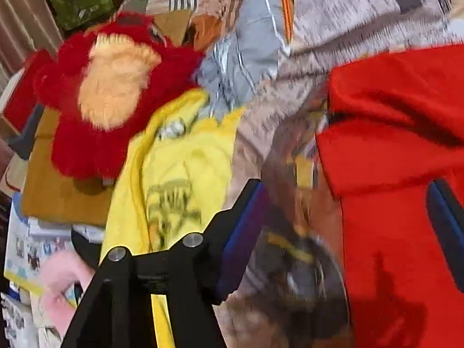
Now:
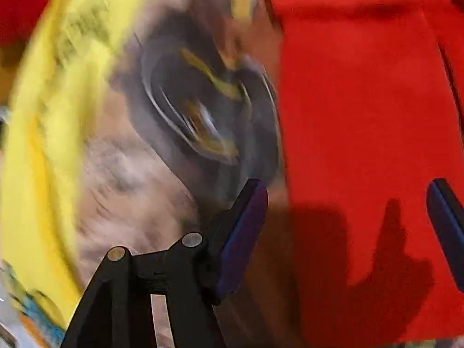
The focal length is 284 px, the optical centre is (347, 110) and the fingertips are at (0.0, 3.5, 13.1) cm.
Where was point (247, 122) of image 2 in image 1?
[322, 288]
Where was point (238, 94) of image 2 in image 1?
[312, 262]
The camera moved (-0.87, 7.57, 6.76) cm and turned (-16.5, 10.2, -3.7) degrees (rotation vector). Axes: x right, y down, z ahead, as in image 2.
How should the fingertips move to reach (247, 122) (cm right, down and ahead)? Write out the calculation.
Same point in image 1: (322, 288)
Lens distortion: too large to triangulate
Depth ≈ 15.9 cm
Right of the camera ≈ -5.9 cm
Down from the camera ≈ 0.7 cm
Offset = (right, down, depth) − fingertips = (-5.9, 0.7, 15.9) − (0.0, 3.5, 13.1) = (-5.9, -2.8, 2.8) cm
Would the fingertips close on that exact spot? no
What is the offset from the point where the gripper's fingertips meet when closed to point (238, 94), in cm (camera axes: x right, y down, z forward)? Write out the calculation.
Same point in image 1: (312, 262)
Lens distortion: too large to triangulate
Depth ≈ 18.0 cm
Right of the camera ≈ -7.3 cm
Down from the camera ≈ -1.1 cm
Offset = (right, down, depth) − fingertips = (-7.3, -1.1, 18.0) − (0.0, 3.5, 13.1) = (-7.3, -4.6, 4.9) cm
Would the fingertips close on that exact spot? no
